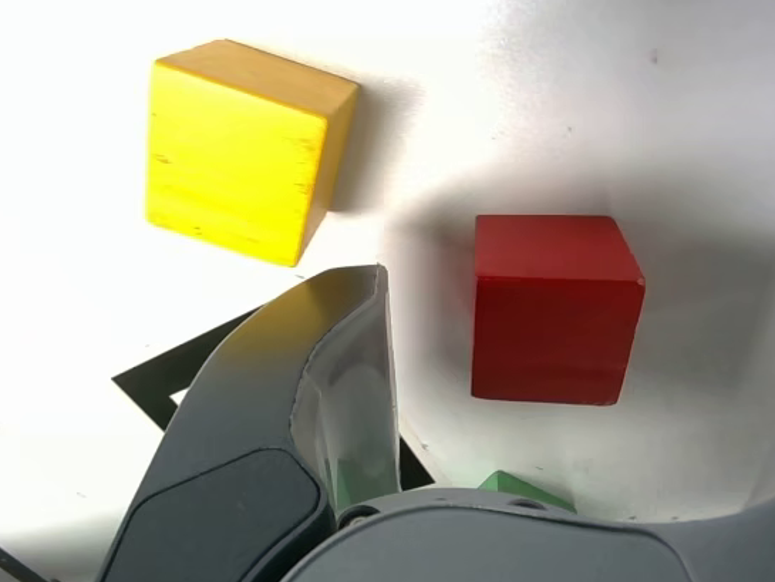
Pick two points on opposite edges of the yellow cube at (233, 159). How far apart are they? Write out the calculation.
True size ≈ 5.1 cm
Endpoints: (208, 240), (267, 54)
Size in pixels = √((267 − 208)² + (240 − 54)²) = 195 px
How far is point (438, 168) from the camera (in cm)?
16.3
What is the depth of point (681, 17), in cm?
13.4
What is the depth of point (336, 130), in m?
0.134
